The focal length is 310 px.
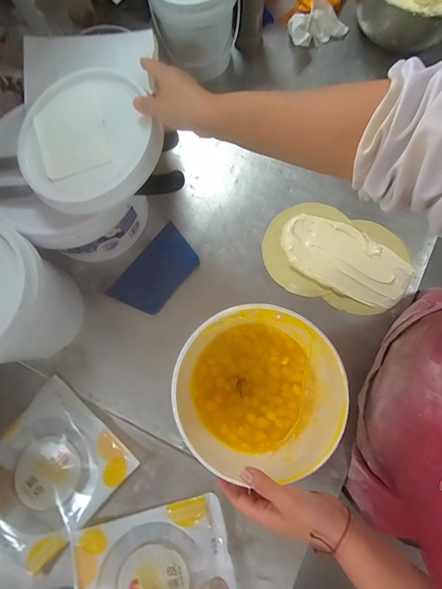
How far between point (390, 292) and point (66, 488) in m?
0.639

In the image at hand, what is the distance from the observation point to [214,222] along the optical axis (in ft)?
1.949

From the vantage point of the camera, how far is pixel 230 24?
57.5 centimetres

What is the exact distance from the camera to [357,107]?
279mm

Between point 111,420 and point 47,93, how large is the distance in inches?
19.97

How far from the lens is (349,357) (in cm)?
55.5

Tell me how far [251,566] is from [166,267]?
50.1 centimetres

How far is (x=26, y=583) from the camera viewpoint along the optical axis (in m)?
0.450

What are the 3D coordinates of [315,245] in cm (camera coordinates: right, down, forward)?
(17.4, -9.0, 56.8)

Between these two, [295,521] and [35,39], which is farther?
[35,39]

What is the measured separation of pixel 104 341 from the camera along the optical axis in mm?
545

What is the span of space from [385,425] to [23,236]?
20.39 inches

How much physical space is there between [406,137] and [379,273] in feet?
1.132

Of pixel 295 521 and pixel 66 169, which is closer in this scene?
pixel 295 521

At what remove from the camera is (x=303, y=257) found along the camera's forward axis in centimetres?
55.7

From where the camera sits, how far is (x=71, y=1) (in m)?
0.547

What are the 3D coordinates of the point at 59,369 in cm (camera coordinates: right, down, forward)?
(-28.0, 13.0, 53.5)

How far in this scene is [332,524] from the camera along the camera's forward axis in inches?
11.73

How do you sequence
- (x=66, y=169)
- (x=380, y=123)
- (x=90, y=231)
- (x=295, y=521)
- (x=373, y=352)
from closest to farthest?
(x=380, y=123) → (x=295, y=521) → (x=66, y=169) → (x=90, y=231) → (x=373, y=352)

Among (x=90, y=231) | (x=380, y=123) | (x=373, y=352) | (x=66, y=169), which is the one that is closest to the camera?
(x=380, y=123)

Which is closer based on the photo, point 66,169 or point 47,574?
point 66,169

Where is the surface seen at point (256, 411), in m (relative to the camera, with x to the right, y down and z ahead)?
(0.051, 0.168, 0.443)

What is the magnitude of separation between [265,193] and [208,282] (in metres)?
0.207
